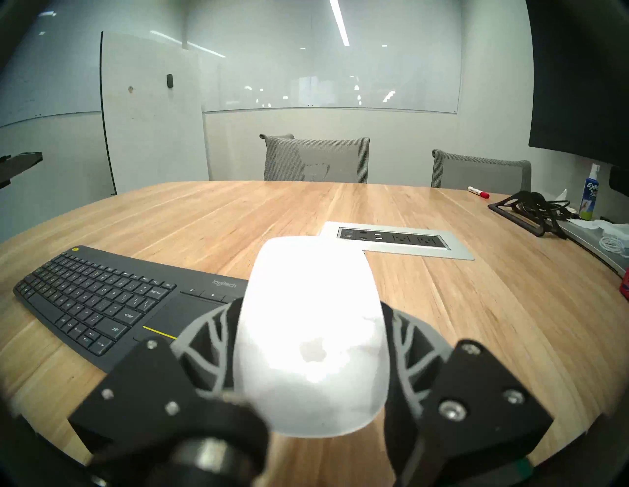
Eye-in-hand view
- direct distance the glossy white mouse at pixel (313, 322)–the dark grey keyboard at pixel (101, 300): 25.1 cm
- sensor-to-dark grey keyboard at pixel (101, 300) distance: 21.5 cm
- distance from camera to the glossy white mouse at pixel (313, 322): 9.7 cm
- the spot at pixel (188, 161) depth estimate: 251.5 cm
- depth at the spot at pixel (281, 38): 228.6 cm
- the spot at pixel (460, 167) distance from lens: 92.8 cm
